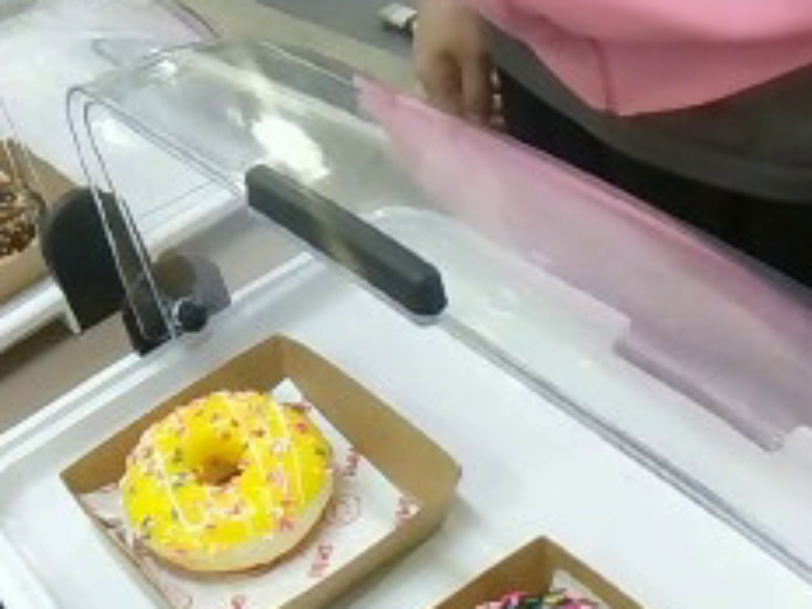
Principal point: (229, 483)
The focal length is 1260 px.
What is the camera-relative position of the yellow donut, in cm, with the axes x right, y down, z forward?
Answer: (0.2, -0.6, 56.4)
